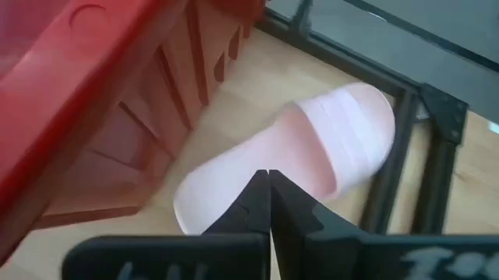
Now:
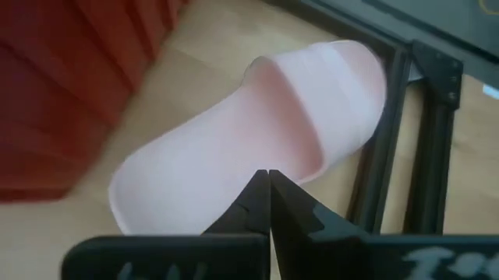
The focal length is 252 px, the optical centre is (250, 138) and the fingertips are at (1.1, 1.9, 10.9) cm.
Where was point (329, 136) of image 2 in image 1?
[342, 165]
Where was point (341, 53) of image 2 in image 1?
[355, 97]
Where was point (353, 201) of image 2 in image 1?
[363, 220]
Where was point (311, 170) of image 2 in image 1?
[326, 193]
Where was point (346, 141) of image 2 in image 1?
[356, 170]
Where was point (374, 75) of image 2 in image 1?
[384, 114]
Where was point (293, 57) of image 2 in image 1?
[315, 102]
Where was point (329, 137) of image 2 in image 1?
[341, 166]
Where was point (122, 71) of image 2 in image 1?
[186, 115]
